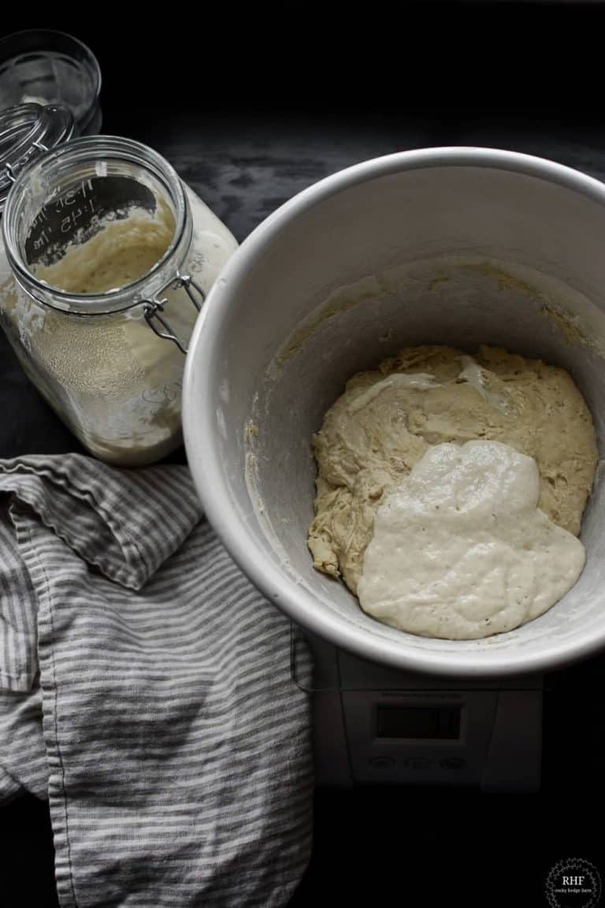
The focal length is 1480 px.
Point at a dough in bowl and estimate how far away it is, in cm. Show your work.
Position in the image: (442, 417)
Edges: (317, 479), (580, 398)
Size in the image = √((580 - 317)² + (479 - 398)²) = 275 px
True size ≈ 18.2 cm
Distance = focal length · true size / size in the image = 1480 · 18.2 / 275 = 97.9 cm
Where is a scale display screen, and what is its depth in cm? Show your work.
Position in the image: (418, 722)
Edges: (376, 722), (459, 723)
Size in the image = √((459 - 376)² + (723 - 722)²) = 83 px
True size ≈ 5.4 cm
Distance = focal length · true size / size in the image = 1480 · 5.4 / 83 = 96.3 cm
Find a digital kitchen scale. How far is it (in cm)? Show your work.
Position in the image: (419, 724)
Edges: (312, 705), (540, 746)
Size in the image = √((540 - 312)² + (746 - 705)²) = 232 px
True size ≈ 15.4 cm
Distance = focal length · true size / size in the image = 1480 · 15.4 / 232 = 98.2 cm
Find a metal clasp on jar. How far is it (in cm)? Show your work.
Position in the image: (159, 307)
Edges: (157, 334), (190, 274)
Size in the image = √((190 - 157)² + (334 - 274)²) = 68 px
True size ≈ 4.3 cm
Distance = focal length · true size / size in the image = 1480 · 4.3 / 68 = 93.6 cm
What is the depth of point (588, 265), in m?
0.92
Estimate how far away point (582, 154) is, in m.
1.17
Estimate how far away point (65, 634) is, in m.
0.99
